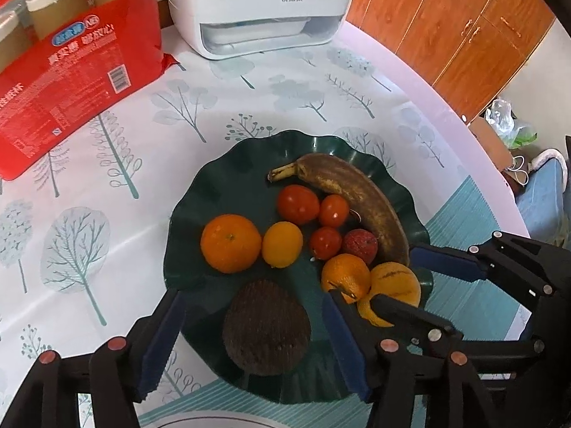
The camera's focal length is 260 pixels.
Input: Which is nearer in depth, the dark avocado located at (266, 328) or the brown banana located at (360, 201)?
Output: The dark avocado
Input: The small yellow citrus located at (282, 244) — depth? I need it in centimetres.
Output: About 19.4 centimetres
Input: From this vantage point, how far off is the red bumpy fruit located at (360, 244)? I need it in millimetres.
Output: About 198 millimetres
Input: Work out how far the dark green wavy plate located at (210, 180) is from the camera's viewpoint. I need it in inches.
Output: About 8.6 inches
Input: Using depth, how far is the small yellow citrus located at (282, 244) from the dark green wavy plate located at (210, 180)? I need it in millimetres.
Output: About 84 millimetres
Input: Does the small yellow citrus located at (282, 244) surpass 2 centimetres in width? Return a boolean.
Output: True
